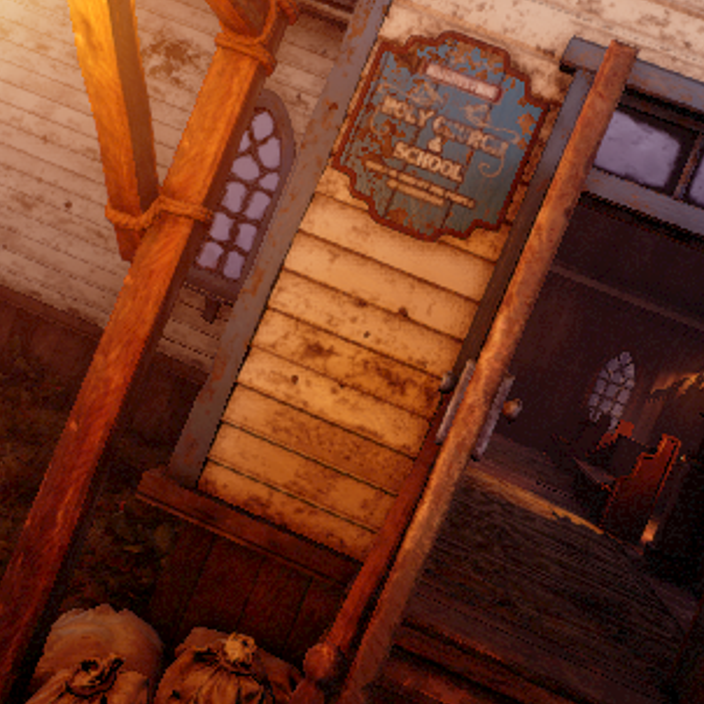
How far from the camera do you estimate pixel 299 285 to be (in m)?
3.93

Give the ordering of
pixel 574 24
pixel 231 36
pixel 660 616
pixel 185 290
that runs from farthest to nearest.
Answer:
pixel 185 290 > pixel 660 616 > pixel 574 24 > pixel 231 36

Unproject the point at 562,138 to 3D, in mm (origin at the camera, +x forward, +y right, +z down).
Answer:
(3576, 1039, -1034)

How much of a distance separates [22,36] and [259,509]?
720cm

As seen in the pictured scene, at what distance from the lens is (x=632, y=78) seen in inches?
138

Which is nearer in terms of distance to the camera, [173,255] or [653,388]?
[173,255]

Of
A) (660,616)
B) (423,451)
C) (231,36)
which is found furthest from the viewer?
(660,616)

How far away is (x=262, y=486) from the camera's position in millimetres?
3938

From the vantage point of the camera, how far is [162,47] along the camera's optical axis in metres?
8.45

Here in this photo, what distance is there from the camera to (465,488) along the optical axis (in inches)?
291

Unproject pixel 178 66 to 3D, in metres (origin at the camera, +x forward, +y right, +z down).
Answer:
(8.39, -1.83, -3.08)

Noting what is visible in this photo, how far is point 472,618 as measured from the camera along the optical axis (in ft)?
11.7

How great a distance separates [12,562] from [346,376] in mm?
1699

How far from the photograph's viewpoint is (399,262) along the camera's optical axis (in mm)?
3822

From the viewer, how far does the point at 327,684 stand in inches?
85.7

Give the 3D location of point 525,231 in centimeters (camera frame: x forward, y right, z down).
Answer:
(360, 86, -58)

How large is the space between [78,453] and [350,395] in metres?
1.42

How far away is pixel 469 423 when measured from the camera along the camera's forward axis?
2125 mm

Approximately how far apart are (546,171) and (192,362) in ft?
17.9

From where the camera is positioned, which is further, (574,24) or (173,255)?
(574,24)

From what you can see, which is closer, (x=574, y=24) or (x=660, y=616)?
(x=574, y=24)

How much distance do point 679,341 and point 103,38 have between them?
16580mm

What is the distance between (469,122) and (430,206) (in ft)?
1.52
